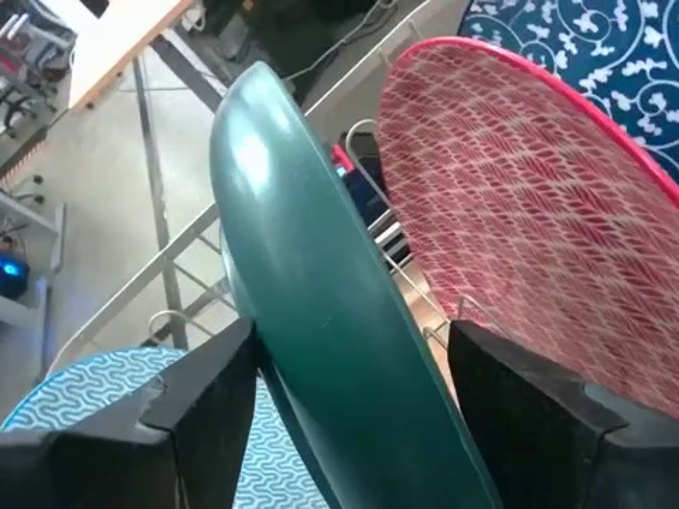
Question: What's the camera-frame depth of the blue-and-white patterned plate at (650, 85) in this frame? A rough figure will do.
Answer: 173 millimeters

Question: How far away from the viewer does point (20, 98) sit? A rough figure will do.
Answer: 4009 millimeters

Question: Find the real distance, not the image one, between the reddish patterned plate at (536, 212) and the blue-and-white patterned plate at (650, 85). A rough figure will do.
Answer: 60 millimeters

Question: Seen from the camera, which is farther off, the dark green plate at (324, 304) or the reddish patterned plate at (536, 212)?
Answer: The reddish patterned plate

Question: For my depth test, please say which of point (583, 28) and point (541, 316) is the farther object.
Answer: Point (541, 316)

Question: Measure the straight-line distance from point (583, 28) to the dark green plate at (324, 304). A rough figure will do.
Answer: 170 millimeters

